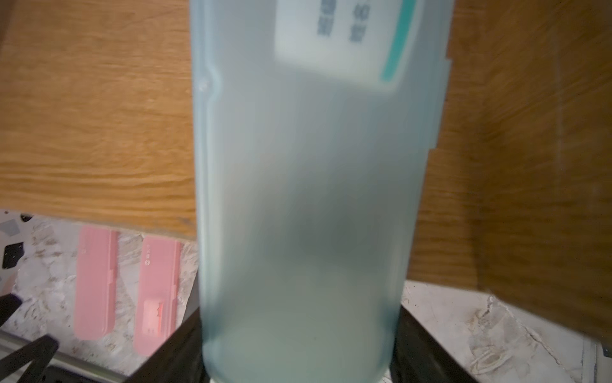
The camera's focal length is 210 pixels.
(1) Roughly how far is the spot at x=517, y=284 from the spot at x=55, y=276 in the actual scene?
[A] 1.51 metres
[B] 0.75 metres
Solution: B
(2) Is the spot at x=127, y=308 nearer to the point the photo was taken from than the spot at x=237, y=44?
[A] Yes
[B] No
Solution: B
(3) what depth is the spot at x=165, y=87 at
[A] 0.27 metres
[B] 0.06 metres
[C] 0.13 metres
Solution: C
